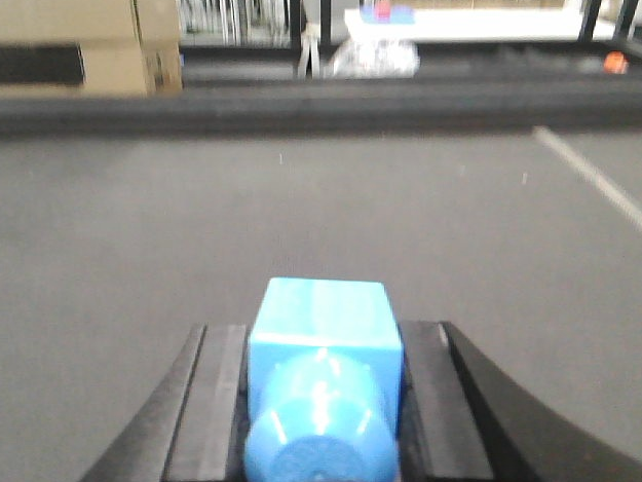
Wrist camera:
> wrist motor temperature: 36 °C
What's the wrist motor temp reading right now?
The wrist motor is reading 36 °C.
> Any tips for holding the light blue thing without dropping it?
Grip both sides firmly, move slowly
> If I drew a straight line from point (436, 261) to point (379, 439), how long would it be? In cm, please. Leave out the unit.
52.8
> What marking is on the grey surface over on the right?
A pale diagonal stripe
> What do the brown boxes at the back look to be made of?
They look like they're made of cardboard.
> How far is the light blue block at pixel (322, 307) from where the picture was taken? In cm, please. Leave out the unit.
10.8
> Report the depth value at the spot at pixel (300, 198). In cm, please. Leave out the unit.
72.8
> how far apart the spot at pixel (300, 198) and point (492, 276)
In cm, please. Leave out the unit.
28.9
